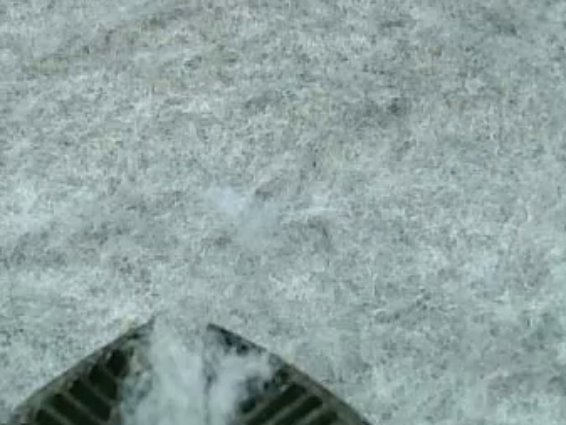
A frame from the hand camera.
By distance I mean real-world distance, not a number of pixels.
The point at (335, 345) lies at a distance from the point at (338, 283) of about 15 millimeters.
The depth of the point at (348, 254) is 183 millimeters.
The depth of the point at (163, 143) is 187 millimeters.
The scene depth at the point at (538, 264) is 191 millimeters.
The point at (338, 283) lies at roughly 180 millimeters from the camera.
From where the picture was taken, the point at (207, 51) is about 199 millimeters away.
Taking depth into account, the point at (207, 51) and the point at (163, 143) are 30 millimeters apart.
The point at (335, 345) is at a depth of 174 millimeters.
